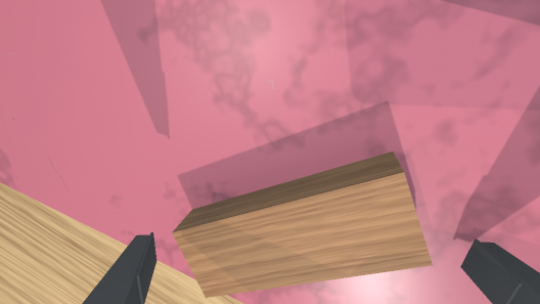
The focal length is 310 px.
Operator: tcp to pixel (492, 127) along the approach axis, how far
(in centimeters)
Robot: 1.3 centimeters
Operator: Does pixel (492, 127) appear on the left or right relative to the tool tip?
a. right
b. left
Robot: a
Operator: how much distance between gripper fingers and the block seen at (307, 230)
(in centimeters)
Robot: 0.7 centimeters
